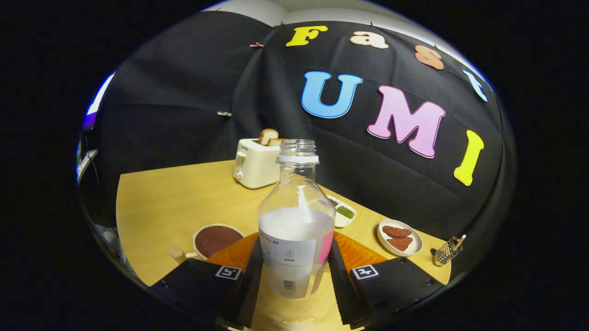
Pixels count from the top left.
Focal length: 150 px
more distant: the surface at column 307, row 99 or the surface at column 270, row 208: the surface at column 307, row 99
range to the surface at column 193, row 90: 65.4 centimeters
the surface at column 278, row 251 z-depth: 9.1 centimeters
